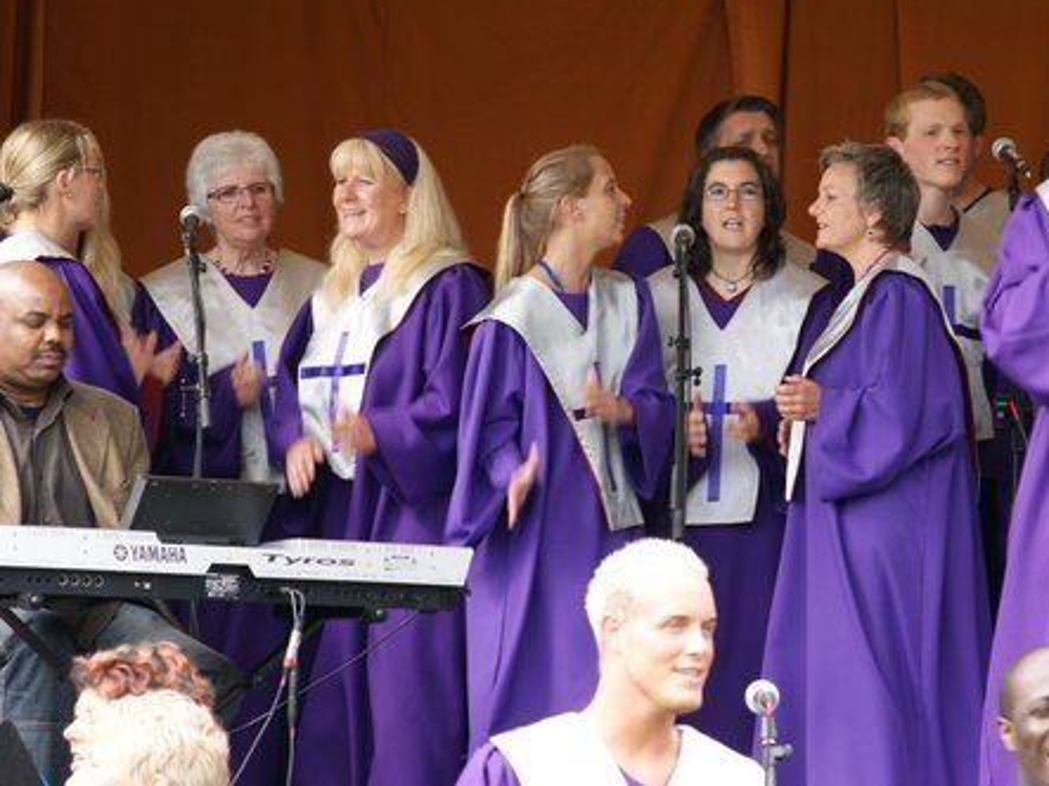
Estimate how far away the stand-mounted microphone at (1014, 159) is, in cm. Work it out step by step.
Edge pixels: (993, 141), (1032, 174)
Real size across the view ≈ 15.7 cm
Apparent size = sqrt((1032 - 993)^2 + (174 - 141)^2) = 51 px
Focal length ≈ 6120 px
Depth = focal length * real size / apparent size = 6120 * 15.7 / 51 = 1884.0 cm
